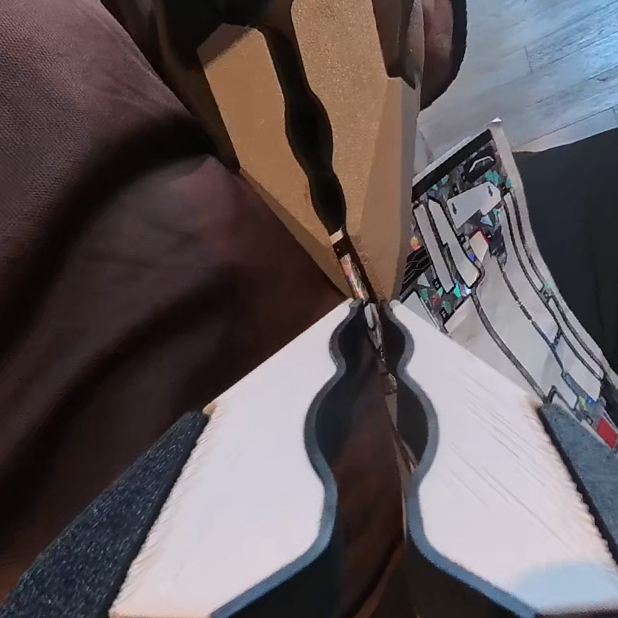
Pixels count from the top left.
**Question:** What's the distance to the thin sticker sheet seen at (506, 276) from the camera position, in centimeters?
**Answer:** About 20.0 centimeters

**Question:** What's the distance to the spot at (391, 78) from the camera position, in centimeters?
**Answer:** About 14.9 centimeters

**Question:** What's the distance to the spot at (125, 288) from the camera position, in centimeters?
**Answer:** About 21.9 centimeters

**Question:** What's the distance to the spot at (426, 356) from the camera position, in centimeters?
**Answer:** About 10.9 centimeters

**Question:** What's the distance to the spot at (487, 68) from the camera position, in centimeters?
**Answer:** About 170.0 centimeters

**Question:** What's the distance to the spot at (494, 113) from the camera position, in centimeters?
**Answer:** About 152.5 centimeters

